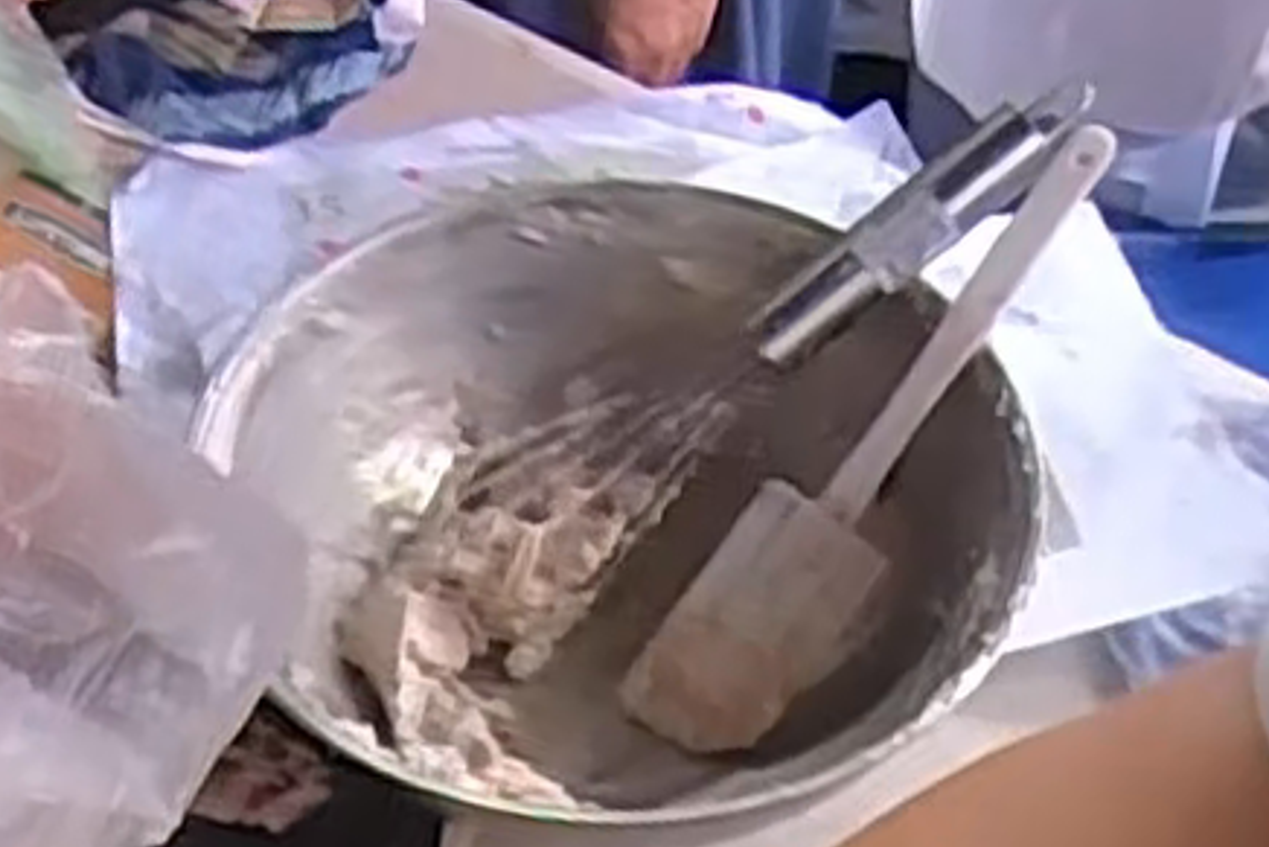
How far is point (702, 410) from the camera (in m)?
0.59
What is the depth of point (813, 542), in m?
0.60
